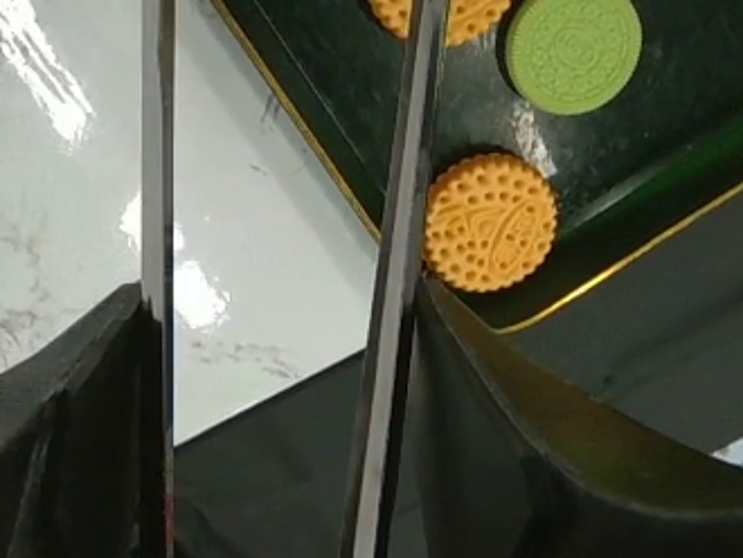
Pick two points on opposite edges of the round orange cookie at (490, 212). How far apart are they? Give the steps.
Real size ≈ 4.8 cm
Opposite edges: (490, 154), (490, 291)
Size in pixels = 291 - 154 = 137 px
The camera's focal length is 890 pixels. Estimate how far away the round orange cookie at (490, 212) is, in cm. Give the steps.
Depth = focal length * real size / size in pixels = 890 * 4.8 / 137 = 31.2 cm
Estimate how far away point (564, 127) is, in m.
0.300
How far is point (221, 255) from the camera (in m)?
0.303
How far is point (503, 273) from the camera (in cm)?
30.2
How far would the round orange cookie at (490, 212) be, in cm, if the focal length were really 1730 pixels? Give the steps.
Depth = focal length * real size / size in pixels = 1730 * 4.8 / 137 = 60.6 cm
